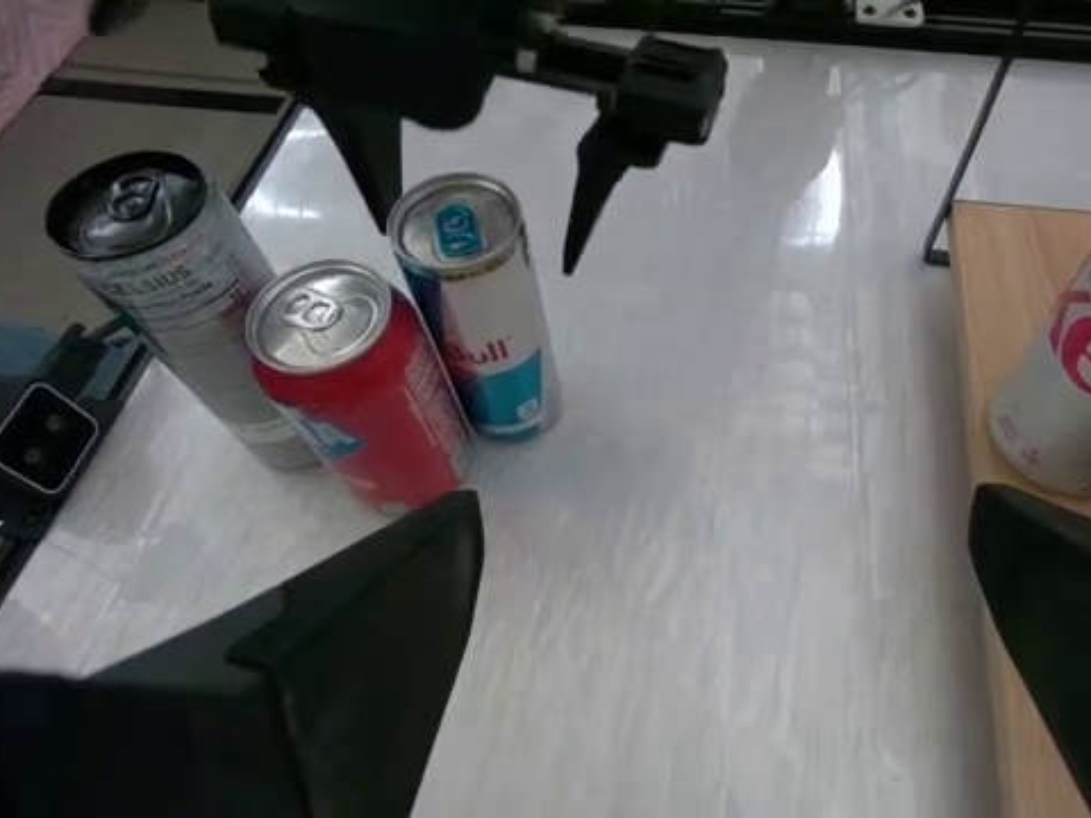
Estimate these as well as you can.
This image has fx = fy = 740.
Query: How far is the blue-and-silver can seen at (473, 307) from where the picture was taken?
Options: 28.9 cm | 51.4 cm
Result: 28.9 cm
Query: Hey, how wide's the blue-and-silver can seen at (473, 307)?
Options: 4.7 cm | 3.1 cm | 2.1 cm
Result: 4.7 cm
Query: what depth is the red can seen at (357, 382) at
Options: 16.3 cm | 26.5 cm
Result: 26.5 cm
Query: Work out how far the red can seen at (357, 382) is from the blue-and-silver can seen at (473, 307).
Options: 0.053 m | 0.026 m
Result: 0.053 m
